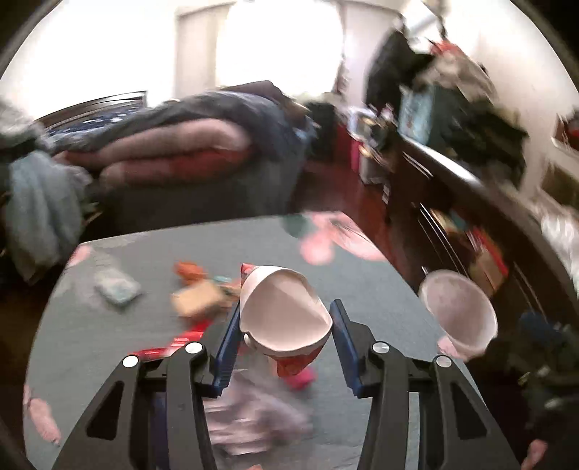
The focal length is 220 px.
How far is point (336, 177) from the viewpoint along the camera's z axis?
2186 mm

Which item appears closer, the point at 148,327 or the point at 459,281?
the point at 148,327

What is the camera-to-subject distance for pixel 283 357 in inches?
3.85

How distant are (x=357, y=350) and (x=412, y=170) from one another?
121.7cm

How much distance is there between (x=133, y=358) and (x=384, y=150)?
1.911 m

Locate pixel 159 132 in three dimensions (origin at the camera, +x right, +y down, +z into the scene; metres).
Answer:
(-0.359, -0.329, 0.490)

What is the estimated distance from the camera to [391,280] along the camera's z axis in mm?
296

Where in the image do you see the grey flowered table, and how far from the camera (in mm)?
(126, 325), 207 mm

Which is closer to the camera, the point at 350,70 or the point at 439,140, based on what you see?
the point at 439,140

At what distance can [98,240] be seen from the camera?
334mm

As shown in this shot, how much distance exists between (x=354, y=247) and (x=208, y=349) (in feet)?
1.037

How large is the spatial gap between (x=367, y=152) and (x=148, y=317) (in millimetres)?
2202

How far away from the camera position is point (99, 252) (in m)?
0.308

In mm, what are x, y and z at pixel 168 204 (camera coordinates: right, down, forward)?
(-353, -132, 588)

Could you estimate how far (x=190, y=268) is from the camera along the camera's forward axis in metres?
0.269

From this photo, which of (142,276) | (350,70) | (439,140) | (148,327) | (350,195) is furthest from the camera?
(350,70)

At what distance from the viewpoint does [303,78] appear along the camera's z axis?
7.523ft

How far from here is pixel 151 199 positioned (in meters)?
0.586
